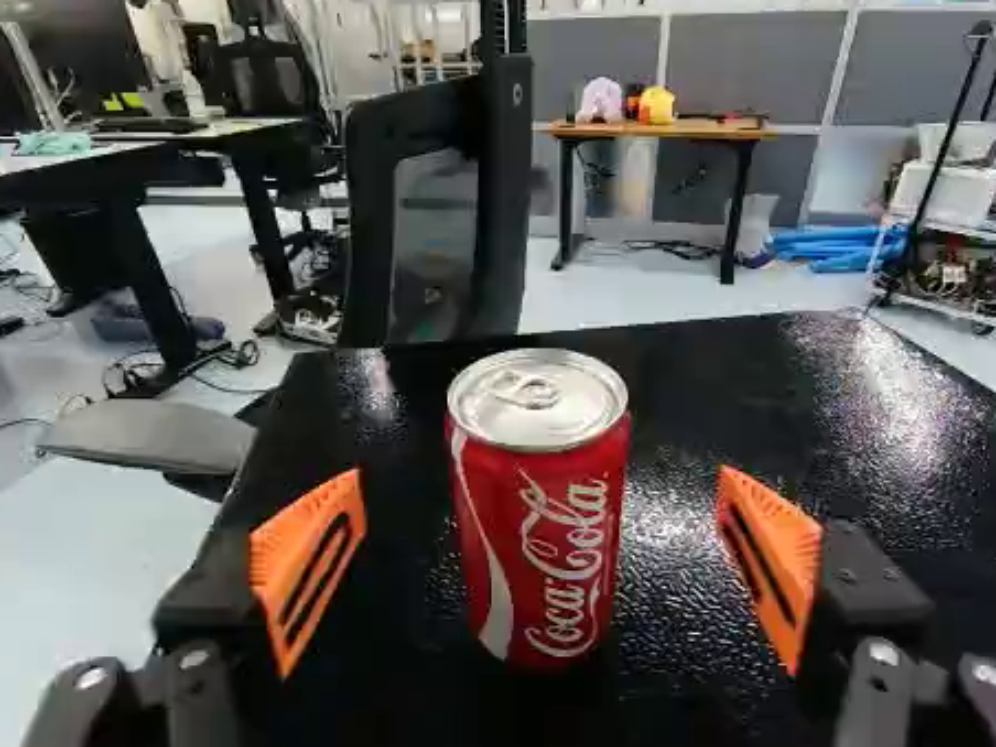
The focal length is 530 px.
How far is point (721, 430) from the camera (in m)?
0.321
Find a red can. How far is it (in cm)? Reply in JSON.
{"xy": [536, 421], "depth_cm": 14.9}
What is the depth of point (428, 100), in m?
0.498
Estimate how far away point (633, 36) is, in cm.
267.3
